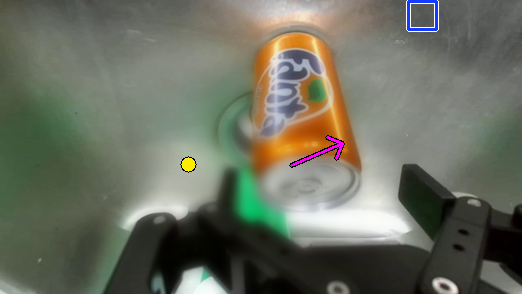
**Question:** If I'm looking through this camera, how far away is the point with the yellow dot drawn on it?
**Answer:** About 29.6 cm.

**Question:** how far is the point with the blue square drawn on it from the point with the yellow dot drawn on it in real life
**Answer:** ~22.9 cm

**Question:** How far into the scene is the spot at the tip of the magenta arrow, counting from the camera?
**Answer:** That's 14.2 cm.

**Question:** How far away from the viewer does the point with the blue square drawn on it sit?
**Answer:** Close to 18.9 cm.

